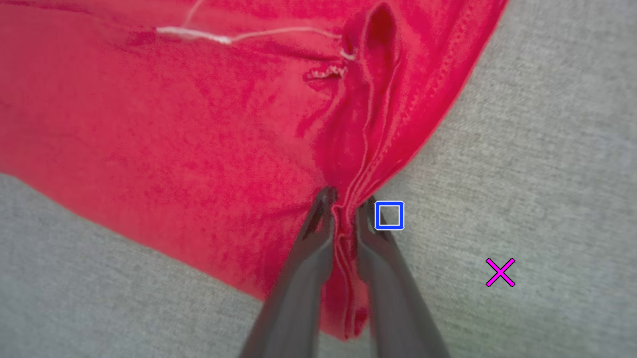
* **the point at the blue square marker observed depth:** 0.095 m
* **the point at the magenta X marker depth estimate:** 0.089 m
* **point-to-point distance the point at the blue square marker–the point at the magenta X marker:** 0.039 m
